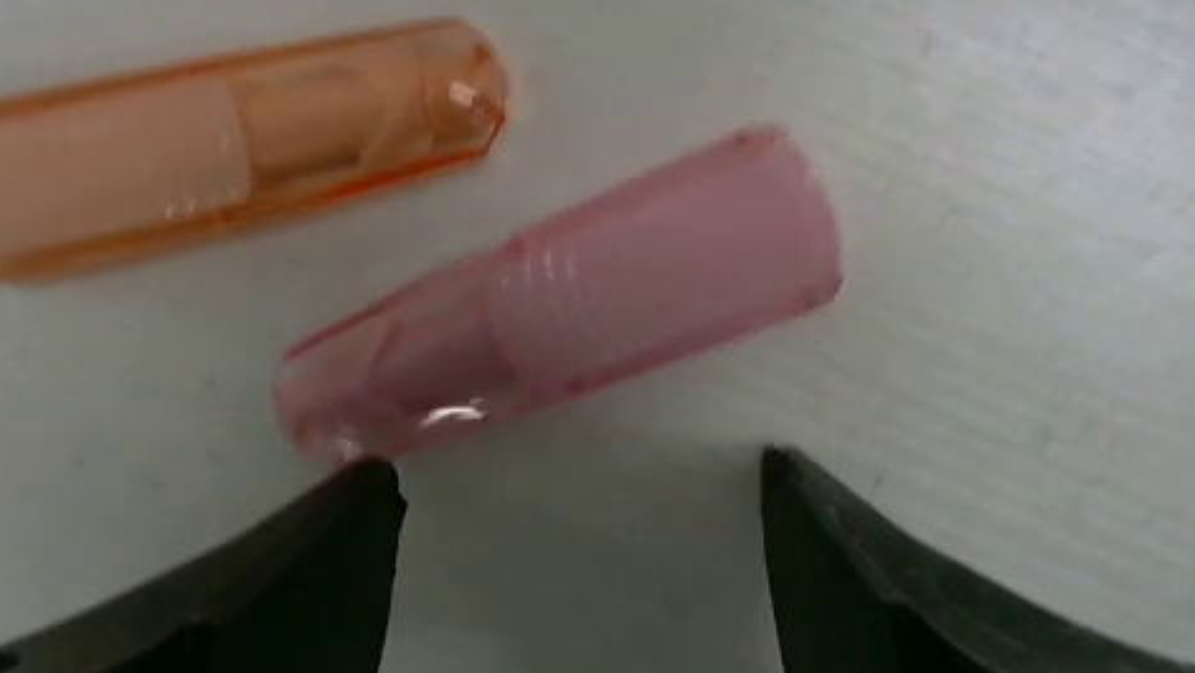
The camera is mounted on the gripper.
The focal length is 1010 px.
The maximum extent of the pink cap at 709,250 is roughly 8.6 cm.
The pink cap at 709,250 is approximately 2.5 cm in width.
The direct distance between the pink cap at 709,250 and the orange cap at 79,176 works out to 9.1 cm.
